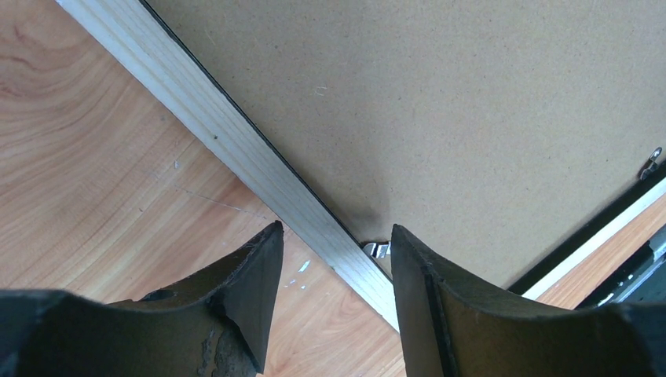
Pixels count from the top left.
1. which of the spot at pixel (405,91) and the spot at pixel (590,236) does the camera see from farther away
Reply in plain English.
The spot at pixel (590,236) is deeper.
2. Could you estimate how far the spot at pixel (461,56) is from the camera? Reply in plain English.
136 millimetres or so.
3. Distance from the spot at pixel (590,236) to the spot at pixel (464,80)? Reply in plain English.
roughly 152 millimetres
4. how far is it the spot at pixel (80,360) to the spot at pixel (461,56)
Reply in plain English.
That's roughly 145 millimetres.
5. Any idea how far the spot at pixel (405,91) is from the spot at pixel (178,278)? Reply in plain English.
approx 138 millimetres
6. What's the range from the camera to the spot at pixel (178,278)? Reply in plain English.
Estimated at 166 millimetres.
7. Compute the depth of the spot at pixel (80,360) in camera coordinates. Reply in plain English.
Approximately 36 millimetres.
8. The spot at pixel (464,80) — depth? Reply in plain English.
141 millimetres.
